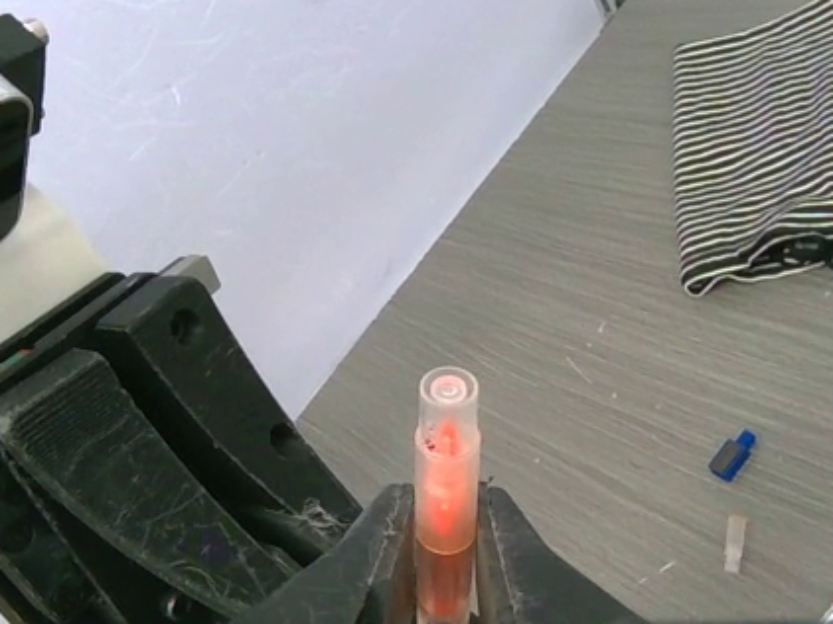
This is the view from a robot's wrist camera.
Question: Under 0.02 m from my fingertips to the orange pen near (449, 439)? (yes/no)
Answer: No.

